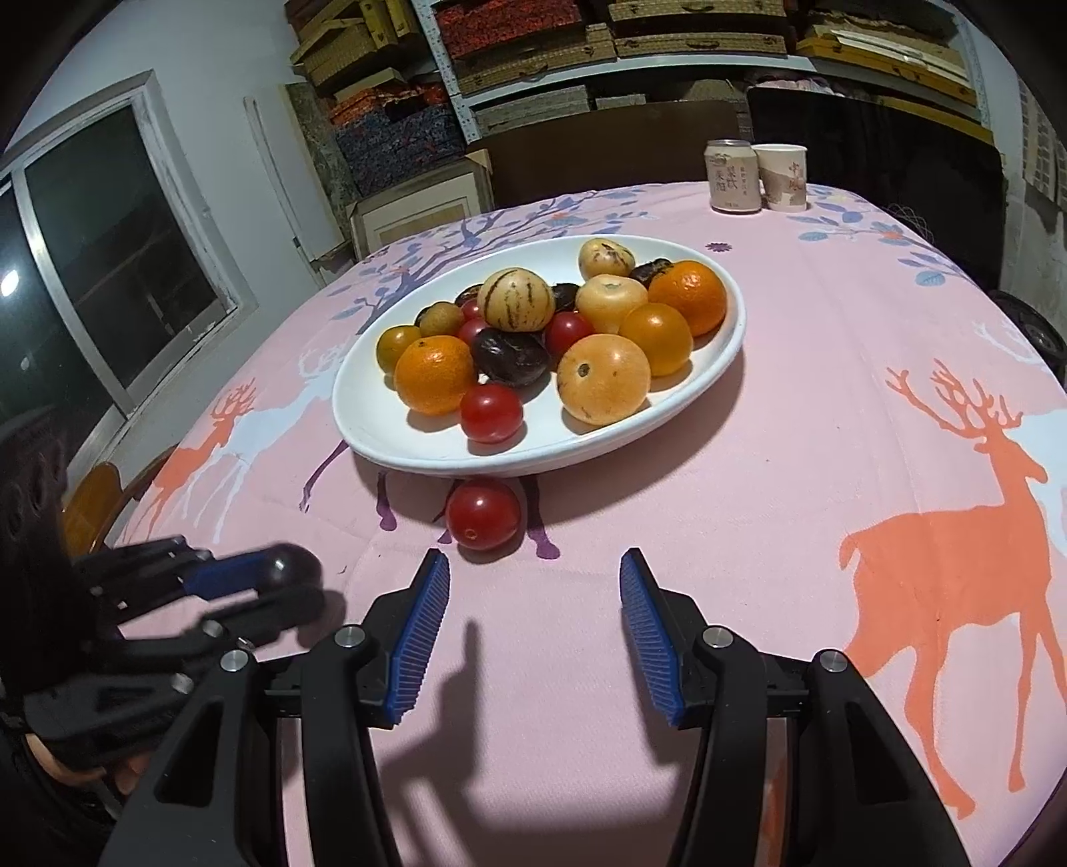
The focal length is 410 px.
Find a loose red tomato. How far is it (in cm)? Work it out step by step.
Location: (482, 514)
Endpoints: (445, 520), (521, 510)
Span in pixels = sqrt((521 - 445)^2 + (520 - 510)^2) = 77 px
True span ≈ 3.1 cm
Distance from the camera = focal length * true span / span in pixels = 410 * 3.1 / 77 = 16.5 cm
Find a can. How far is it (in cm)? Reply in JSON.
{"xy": [732, 177], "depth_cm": 35.2}
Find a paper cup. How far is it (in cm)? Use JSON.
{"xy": [787, 177], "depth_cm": 33.0}
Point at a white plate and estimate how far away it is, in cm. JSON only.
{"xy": [731, 334], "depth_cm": 17.6}
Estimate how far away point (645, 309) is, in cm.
18.9
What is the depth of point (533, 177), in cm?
114.6
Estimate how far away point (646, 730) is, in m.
0.10
